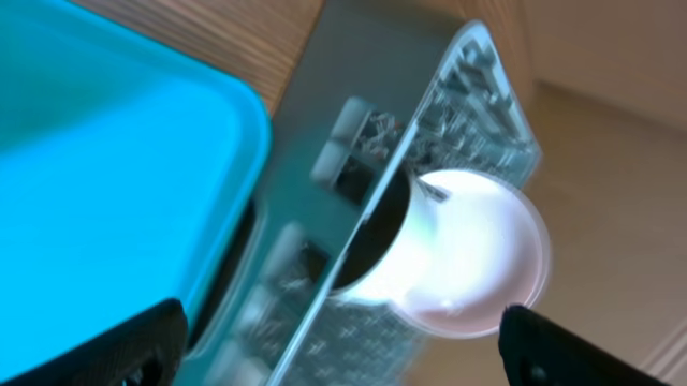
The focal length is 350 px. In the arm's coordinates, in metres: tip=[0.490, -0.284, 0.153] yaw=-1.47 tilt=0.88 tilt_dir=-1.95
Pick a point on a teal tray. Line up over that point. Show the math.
Teal tray: at (134, 129)
Spot straight below the gripper: (106, 99)
Offset right in the image ≈ 0.005 m
Offset up in the image ≈ -0.021 m
Image right, in the arm's axes = (cos(yaw), sin(yaw)) = (cos(-1.47), sin(-1.47)) = (0.101, -0.995)
Image up, in the arm's axes = (-sin(yaw), cos(yaw)) = (0.995, 0.101)
Move = offset right × image right + offset up × image up = 0.005 × (0.101, -0.995) + (-0.021) × (0.995, 0.101) = (-0.020, -0.007) m
Goal = tip + move = (0.490, -0.284) + (-0.020, -0.007) = (0.470, -0.291) m
Distance to move = √((-0.020)² + (-0.007)²) = 0.021 m
Already lined up (within 0.02 m)? 0.021 ≥ 0.02, so no
